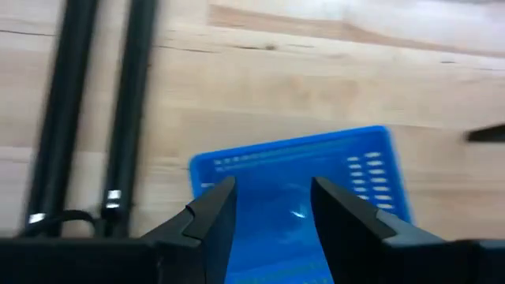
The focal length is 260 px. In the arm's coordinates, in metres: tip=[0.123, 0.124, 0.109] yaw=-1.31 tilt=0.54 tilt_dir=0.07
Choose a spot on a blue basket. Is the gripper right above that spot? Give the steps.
Blue basket: at (348, 156)
Going straight down, the gripper lands at: (250, 190)
Gap right in the image ≈ 0.090 m
Gap up in the image ≈ 0.031 m
Image right, in the arm's axes = (cos(yaw), sin(yaw)) = (cos(-1.31), sin(-1.31)) = (0.258, -0.966)
Image up, in the arm's axes = (-sin(yaw), cos(yaw)) = (0.966, 0.258)
Move = gap right × image right + gap up × image up = 0.090 × (0.258, -0.966) + 0.031 × (0.966, 0.258) = (0.053, -0.079) m
Goal = tip + move = (0.123, 0.124) + (0.053, -0.079) = (0.176, 0.045) m
Distance to move = √(0.053² + (-0.079)²) = 0.095 m
Lined up (within 0.02 m)? 0.095 ≥ 0.02, so no
